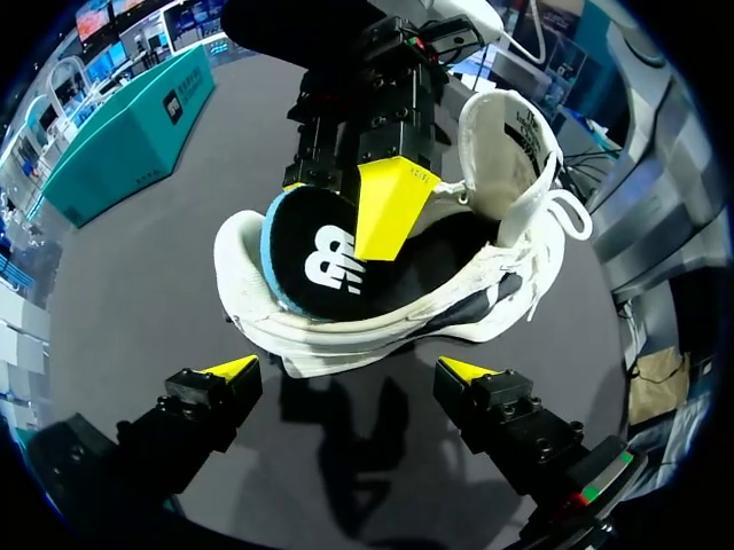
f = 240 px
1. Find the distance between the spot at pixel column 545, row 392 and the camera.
17.0 centimeters.
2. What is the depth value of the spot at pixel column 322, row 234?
10.2 centimeters.
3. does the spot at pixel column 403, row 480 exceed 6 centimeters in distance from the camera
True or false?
True.
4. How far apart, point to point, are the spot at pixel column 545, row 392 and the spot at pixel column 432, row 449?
13.1 centimeters.
